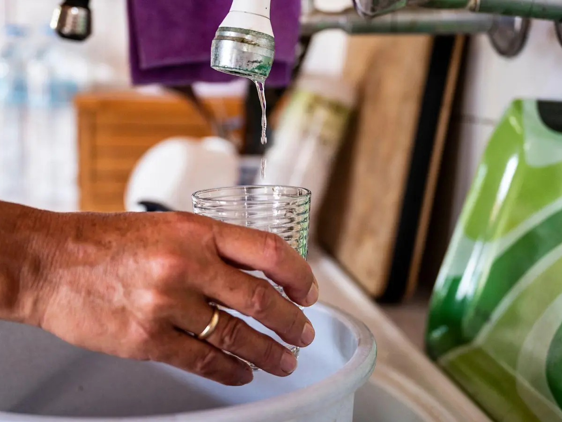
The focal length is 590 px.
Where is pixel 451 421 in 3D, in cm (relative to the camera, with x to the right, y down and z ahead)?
(13, 16, 44)

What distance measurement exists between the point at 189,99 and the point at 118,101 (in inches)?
21.2

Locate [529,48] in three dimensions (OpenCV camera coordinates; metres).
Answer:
(0.25, -0.17, 0.60)

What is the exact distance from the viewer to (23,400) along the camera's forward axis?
0.42 meters

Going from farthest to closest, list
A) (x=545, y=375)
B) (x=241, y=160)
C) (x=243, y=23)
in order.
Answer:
(x=241, y=160), (x=545, y=375), (x=243, y=23)

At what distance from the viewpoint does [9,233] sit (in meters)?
0.29

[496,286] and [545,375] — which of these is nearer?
[545,375]

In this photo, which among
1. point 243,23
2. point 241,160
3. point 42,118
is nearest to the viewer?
point 243,23

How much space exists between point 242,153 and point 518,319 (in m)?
0.78

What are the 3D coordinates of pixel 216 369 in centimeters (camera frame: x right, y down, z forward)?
(-4, 9, 32)

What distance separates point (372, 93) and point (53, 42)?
2026 mm

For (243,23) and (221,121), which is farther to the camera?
(221,121)

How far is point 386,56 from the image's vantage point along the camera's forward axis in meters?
0.85

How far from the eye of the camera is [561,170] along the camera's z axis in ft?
1.57

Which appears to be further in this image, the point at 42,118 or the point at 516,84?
the point at 42,118

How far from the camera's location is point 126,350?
11.6 inches

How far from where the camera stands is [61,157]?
256cm

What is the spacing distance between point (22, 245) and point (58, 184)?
2.41m

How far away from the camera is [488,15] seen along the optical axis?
598 millimetres

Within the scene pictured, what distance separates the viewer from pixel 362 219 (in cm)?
84

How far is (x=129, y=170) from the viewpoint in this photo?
58.5 inches

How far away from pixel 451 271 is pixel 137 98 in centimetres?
137

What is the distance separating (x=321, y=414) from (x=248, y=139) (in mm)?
909
